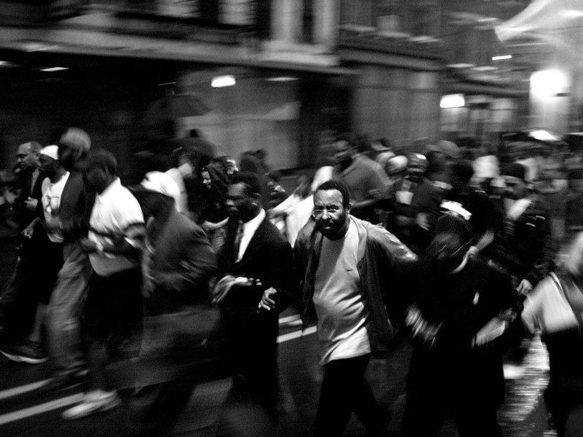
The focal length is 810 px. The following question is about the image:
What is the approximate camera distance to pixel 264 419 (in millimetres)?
4577

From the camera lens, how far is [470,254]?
14.5 ft

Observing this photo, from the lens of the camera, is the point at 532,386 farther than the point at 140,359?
Yes

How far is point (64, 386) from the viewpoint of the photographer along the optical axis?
6219 millimetres

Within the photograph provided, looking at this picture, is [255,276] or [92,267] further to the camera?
[92,267]

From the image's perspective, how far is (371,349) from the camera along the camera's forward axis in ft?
15.1

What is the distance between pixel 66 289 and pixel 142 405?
6.65 ft

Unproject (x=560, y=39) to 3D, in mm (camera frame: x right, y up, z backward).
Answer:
(6647, 4434, -19836)

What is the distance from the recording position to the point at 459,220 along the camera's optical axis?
172 inches

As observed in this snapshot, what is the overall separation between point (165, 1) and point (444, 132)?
10.3 meters

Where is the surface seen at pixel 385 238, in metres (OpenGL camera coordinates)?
(0.55, -0.11, -4.71)

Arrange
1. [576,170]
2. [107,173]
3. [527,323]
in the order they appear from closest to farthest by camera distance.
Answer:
[527,323], [107,173], [576,170]

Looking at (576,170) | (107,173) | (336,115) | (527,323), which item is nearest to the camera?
(527,323)

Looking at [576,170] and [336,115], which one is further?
[336,115]

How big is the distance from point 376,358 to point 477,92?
667 inches

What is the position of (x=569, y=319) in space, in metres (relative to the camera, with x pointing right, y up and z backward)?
(1.38, -0.50, -3.98)

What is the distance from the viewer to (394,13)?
62.4 feet

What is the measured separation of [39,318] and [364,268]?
3686 millimetres

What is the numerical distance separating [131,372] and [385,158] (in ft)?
27.0

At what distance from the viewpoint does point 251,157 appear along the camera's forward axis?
27.3ft

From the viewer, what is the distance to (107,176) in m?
5.72

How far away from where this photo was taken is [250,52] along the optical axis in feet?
48.0

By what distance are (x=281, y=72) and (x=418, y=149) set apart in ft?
13.5
